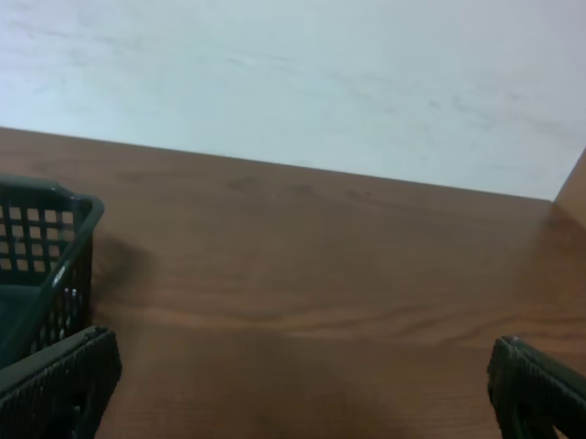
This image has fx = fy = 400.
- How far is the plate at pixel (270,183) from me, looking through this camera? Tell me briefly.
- I can't spot any plate.
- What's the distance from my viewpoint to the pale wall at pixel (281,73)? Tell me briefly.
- The range from the camera to the pale wall at pixel (281,73) is 54.4 centimeters.
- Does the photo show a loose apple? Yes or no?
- no
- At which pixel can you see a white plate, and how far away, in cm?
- This photo doesn't show any white plate.
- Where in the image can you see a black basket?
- (25,245)
